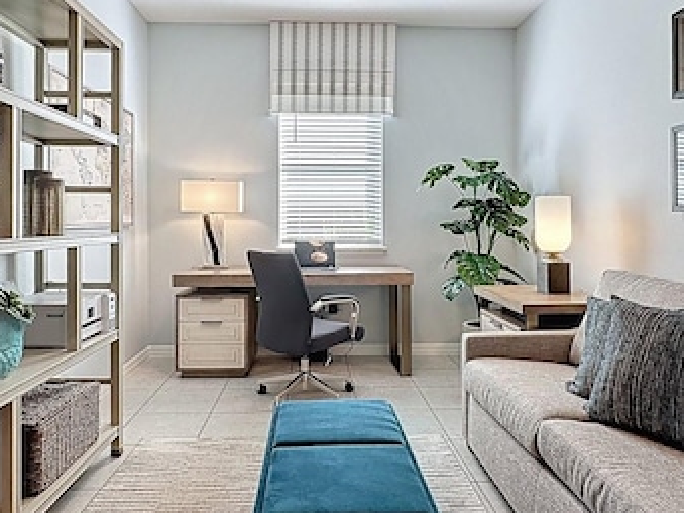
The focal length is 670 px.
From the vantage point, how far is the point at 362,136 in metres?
5.46

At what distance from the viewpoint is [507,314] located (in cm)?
417

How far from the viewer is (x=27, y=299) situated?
2816 millimetres

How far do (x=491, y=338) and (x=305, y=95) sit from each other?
2.85m

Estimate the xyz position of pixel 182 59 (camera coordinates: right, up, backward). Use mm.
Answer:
(-1298, 1605, -5307)

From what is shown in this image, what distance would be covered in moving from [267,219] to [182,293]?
993mm

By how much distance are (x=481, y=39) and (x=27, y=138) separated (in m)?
3.83

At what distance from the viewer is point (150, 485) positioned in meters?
2.83

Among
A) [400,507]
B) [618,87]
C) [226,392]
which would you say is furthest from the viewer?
[226,392]

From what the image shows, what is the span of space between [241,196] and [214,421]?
77.4 inches

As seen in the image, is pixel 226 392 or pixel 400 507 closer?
pixel 400 507

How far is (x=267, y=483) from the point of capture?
188 centimetres

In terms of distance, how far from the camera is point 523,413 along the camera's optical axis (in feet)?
7.91

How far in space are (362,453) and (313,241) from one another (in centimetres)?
328

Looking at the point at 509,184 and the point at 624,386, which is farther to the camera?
the point at 509,184

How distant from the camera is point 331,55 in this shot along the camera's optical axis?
5.27 metres

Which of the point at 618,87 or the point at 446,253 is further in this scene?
the point at 446,253

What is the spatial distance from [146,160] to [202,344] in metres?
1.60

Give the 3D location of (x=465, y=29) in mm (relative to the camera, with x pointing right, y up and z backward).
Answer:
(1020, 1892, -5445)

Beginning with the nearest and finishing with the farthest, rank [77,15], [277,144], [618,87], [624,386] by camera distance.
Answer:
1. [624,386]
2. [77,15]
3. [618,87]
4. [277,144]

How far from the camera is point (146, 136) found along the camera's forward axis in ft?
17.3

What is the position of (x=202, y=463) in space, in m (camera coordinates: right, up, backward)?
(-0.64, -0.94, -3.08)

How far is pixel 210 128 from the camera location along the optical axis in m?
5.35
